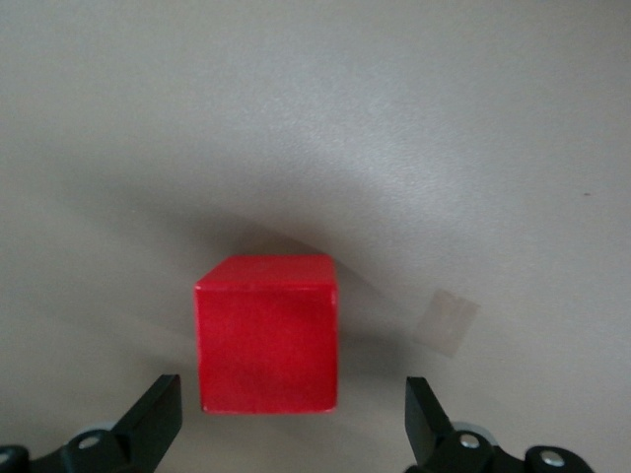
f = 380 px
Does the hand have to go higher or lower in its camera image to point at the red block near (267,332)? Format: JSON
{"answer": "up"}
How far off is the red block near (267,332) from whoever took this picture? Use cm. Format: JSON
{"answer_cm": 13.2}
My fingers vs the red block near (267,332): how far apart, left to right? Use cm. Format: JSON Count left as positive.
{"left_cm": 0.7}
